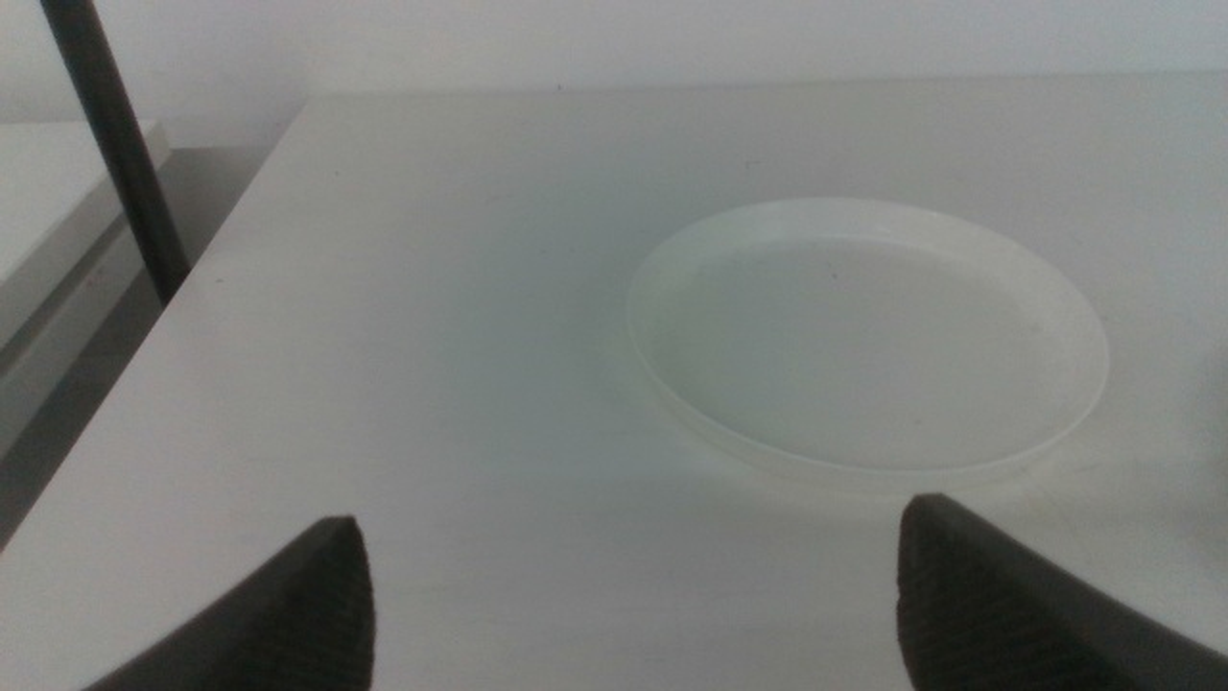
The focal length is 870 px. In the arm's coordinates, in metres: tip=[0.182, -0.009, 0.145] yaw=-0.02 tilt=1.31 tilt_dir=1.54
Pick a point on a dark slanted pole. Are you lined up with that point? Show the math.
Dark slanted pole: pixel (116, 139)
Where the gripper would land if it went straight down: below the image
Error right in the image: about -0.219 m
Error up in the image: about 0.285 m
Image right, in the arm's axes = (cos(yaw), sin(yaw)) = (cos(-0.02), sin(-0.02)) = (1.000, -0.020)
Image up, in the arm's axes = (-sin(yaw), cos(yaw)) = (0.020, 1.000)
Move = error right * image right + error up * image up = -0.219 * (1.000, -0.020) + 0.285 * (0.020, 1.000) = (-0.213, 0.289) m
Target = tip + move = (0.182, -0.009) + (-0.213, 0.289) = (-0.031, 0.280) m
Distance to move = sqrt((-0.213)^2 + 0.289^2) = 0.359 m
Lined up (within 0.02 m)? 0.359 >= 0.02, so no
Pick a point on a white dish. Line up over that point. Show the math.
White dish: pixel (868, 346)
Where the gripper would land if it went straight down: below the image
Error right in the image: about 0.107 m
Error up in the image: about 0.217 m
Image right, in the arm's axes = (cos(yaw), sin(yaw)) = (cos(-0.02), sin(-0.02)) = (1.000, -0.020)
Image up, in the arm's axes = (-sin(yaw), cos(yaw)) = (0.020, 1.000)
Move = error right * image right + error up * image up = 0.107 * (1.000, -0.020) + 0.217 * (0.020, 1.000) = (0.111, 0.215) m
Target = tip + move = (0.182, -0.009) + (0.111, 0.215) = (0.293, 0.206) m
Distance to move = sqrt(0.111^2 + 0.215^2) = 0.242 m
Lined up before the move (within 0.02 m)? 0.242 >= 0.02, so no
